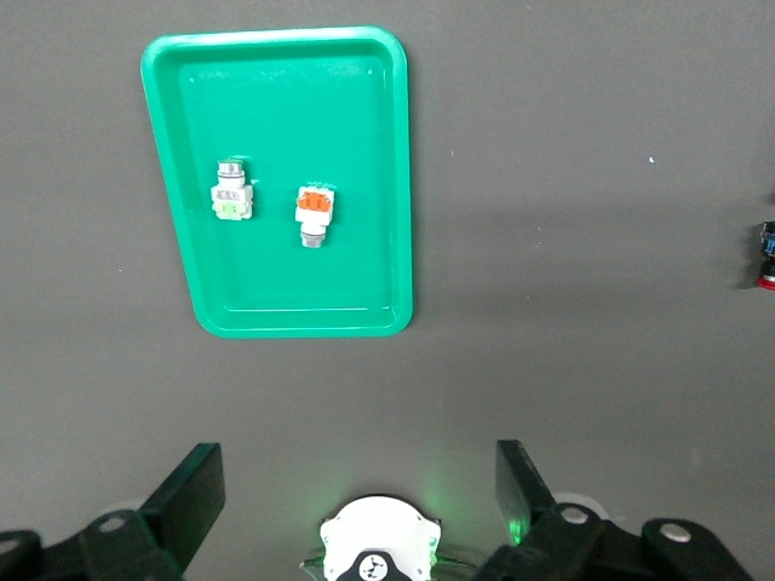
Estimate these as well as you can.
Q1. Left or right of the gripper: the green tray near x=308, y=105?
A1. left

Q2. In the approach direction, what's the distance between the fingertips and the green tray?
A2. 35.6cm

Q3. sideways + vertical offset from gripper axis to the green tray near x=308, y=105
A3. left 7.9cm and up 23.4cm

